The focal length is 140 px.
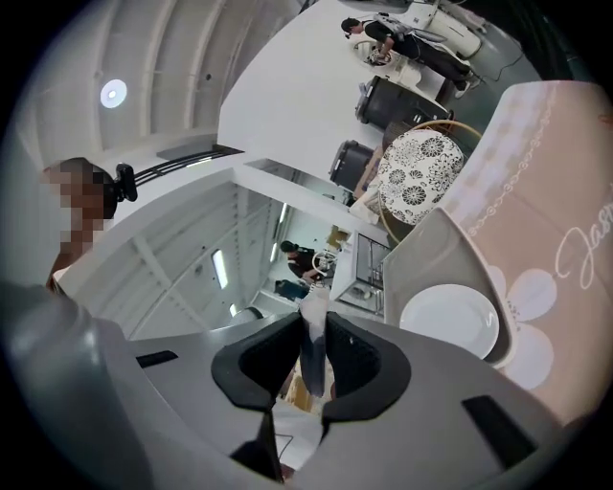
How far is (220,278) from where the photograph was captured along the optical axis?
2453 millimetres

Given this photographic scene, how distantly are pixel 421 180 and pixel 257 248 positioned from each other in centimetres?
456.0

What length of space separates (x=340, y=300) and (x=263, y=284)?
14.313ft

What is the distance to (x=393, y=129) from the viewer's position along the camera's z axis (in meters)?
1.08

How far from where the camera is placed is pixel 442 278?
19.8 cm

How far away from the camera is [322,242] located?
19.251ft

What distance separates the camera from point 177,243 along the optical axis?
153.1cm

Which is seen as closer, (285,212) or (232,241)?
(232,241)

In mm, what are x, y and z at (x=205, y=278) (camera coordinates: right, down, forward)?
(-2039, 694, 2379)

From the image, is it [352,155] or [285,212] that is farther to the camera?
[285,212]

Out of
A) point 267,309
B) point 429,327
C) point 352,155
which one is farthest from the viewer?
point 267,309

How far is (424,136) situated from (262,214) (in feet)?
13.29

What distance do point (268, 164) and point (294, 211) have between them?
9.278ft

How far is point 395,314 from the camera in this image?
27.1cm

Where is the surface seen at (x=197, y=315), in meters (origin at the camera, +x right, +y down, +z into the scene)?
(-2.165, 1.381, 2.169)

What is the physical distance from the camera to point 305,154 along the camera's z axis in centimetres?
223.7

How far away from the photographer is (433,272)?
0.22m

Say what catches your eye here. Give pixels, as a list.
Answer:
- plate [449, 321]
